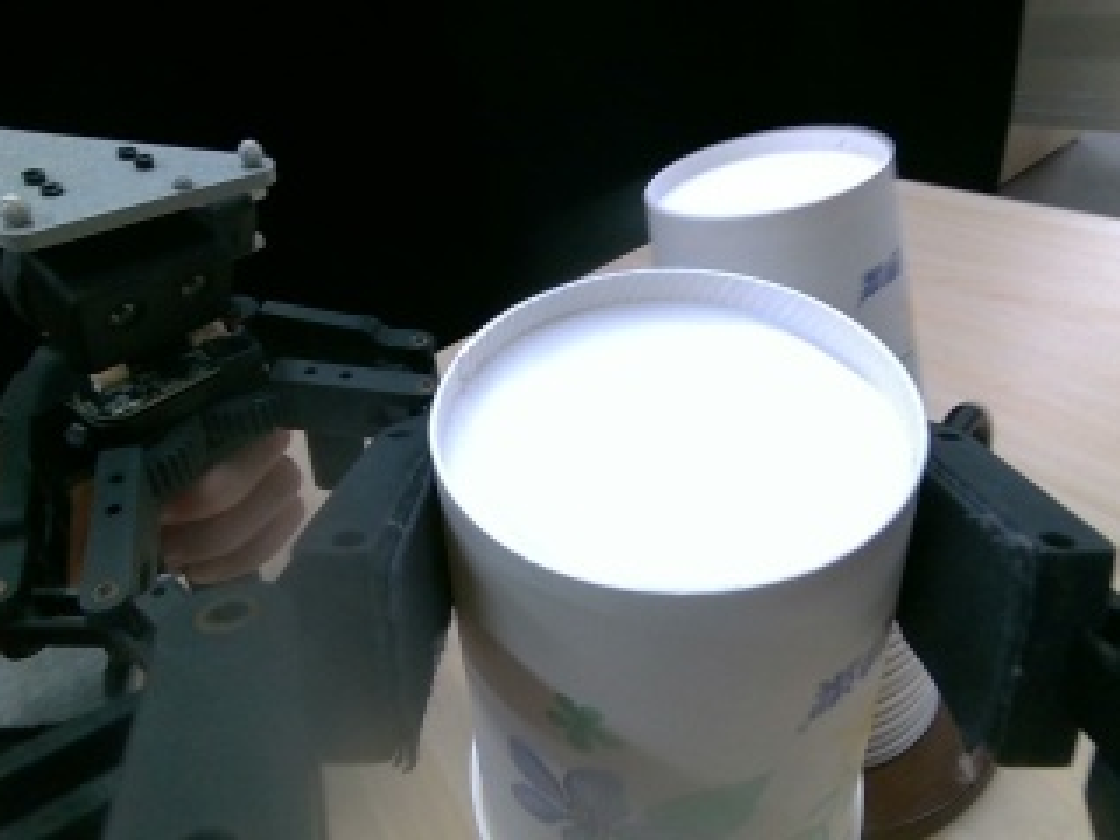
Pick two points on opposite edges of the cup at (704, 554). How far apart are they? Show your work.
True size: about 4.7 cm
Opposite edges: (453, 554), (904, 554)
Apparent size = 904 - 453 = 451 px
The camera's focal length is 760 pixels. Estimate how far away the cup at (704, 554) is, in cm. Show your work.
Depth = focal length * true size / apparent size = 760 * 4.7 / 451 = 7.9 cm
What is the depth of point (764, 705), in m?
0.08
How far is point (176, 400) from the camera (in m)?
0.20
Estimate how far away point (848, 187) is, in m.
0.14
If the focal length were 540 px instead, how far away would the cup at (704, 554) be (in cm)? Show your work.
Depth = focal length * true size / apparent size = 540 * 4.7 / 451 = 5.6 cm
